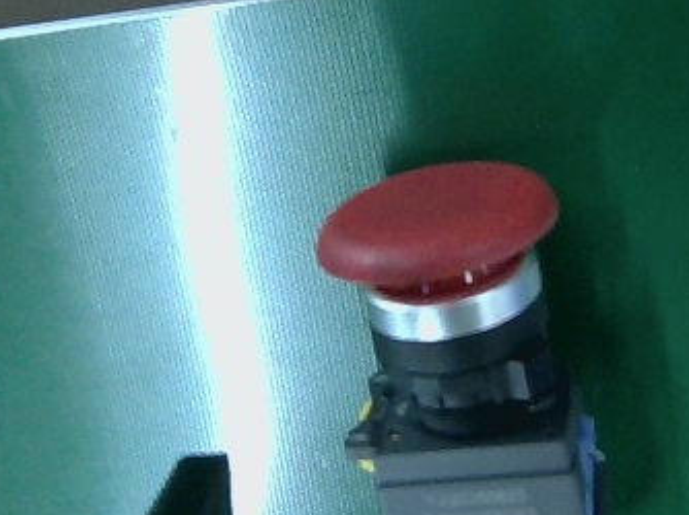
i need the depth for the red-capped button near (434, 225)
A. 10 inches
B. 6 inches
B
The red-capped button near (434, 225), relative to the gripper: left side or right side?
A. left
B. right
A
up/down in my cam frame to face the red-capped button near (434, 225)
A. down
B. up
B
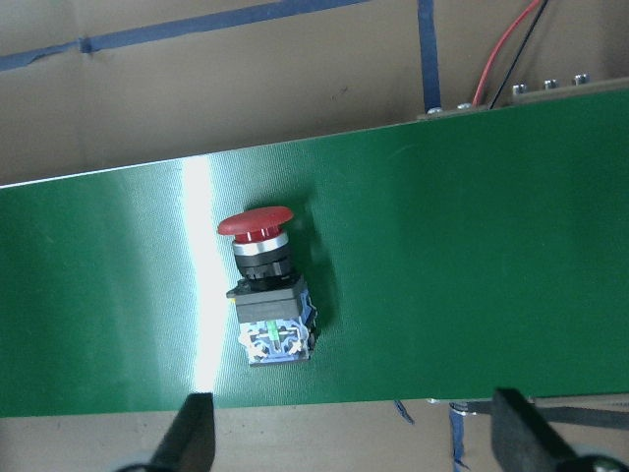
i need the depth for the red-capped button near (257, 225)
A. 15 inches
B. 9 inches
B
The red-capped button near (257, 225), relative to the gripper: left side or right side?
A. right
B. left
B
up/down in my cam frame to face the red-capped button near (257, 225)
A. down
B. up
B
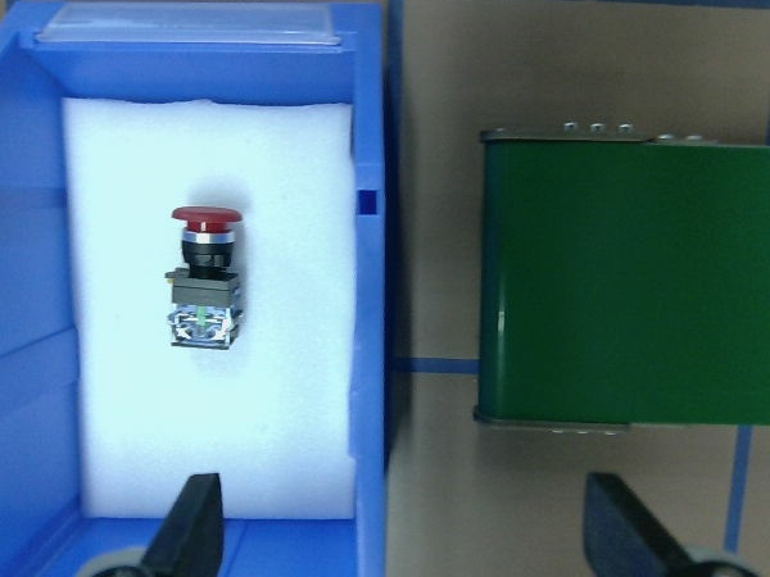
i need the depth for the red-capped button near (203, 218)
A. 7 inches
B. 23 inches
C. 41 inches
D. 13 inches
D
The red-capped button near (203, 218), relative to the gripper: left side or right side?
A. left
B. right
A
up/down in my cam frame to face the red-capped button near (203, 218)
A. down
B. up
B
